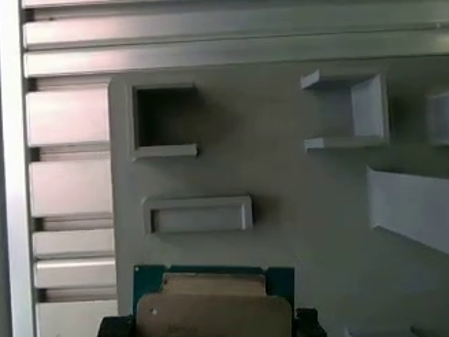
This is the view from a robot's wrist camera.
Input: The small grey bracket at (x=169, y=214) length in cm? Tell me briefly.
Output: It comes to about 5.6cm.
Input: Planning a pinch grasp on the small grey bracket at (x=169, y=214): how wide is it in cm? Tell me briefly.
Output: It's about 1.9cm across.
